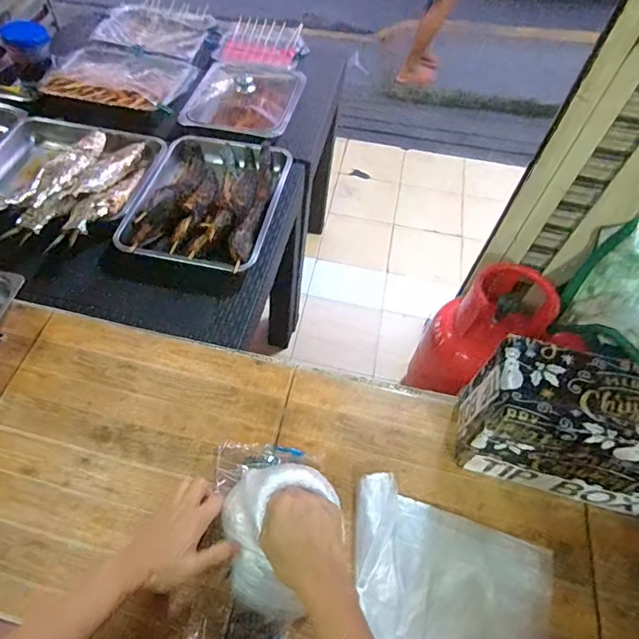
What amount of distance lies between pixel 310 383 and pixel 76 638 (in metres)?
0.413

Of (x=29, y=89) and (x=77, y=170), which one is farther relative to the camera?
(x=29, y=89)

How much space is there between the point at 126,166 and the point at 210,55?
629mm

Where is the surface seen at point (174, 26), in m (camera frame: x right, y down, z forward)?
(-0.510, -1.002, 1.559)

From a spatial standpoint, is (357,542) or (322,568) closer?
(322,568)

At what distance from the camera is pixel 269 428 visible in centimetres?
64.2

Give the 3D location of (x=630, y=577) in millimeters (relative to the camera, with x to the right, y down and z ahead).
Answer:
(354, 301, 585)

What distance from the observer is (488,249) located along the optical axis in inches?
54.91

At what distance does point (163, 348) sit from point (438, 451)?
0.424 meters

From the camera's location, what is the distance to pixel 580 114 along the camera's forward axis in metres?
1.080

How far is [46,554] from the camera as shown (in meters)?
0.519

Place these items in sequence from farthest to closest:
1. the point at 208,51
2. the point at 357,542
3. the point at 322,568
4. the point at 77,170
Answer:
1. the point at 208,51
2. the point at 77,170
3. the point at 357,542
4. the point at 322,568

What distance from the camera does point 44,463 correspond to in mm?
566

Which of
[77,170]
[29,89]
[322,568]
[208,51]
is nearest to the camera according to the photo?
[322,568]

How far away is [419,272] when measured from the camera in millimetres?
2162

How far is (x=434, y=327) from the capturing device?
140.6 cm

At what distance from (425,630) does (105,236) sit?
0.847 metres

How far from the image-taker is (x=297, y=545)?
43.4cm

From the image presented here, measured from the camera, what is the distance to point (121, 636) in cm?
47.9

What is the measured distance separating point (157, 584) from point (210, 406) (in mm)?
242

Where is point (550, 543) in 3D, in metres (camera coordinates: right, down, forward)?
(0.277, 0.277, 0.608)

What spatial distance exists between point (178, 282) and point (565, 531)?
74.1 cm

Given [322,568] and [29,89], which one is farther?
[29,89]
